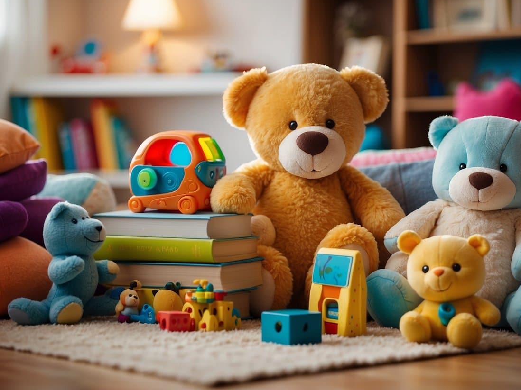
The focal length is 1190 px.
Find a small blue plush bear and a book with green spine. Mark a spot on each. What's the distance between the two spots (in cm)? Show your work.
Small blue plush bear: at (70, 271), depth ≈ 172.6 cm
Book with green spine: at (176, 249), depth ≈ 176.0 cm
Gap in the image plane ≈ 15.4 cm
Depth gap = 176.0 - 172.6 = 3.4 cm
Straight-line distance = √(gap in the image plane² + depth gap²) = √(15.4² + 3.4²) = 15.8 cm
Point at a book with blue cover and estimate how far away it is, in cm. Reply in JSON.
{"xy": [176, 224], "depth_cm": 176.5}
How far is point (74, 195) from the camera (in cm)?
207.5
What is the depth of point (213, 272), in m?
1.737
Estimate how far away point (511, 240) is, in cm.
172.8
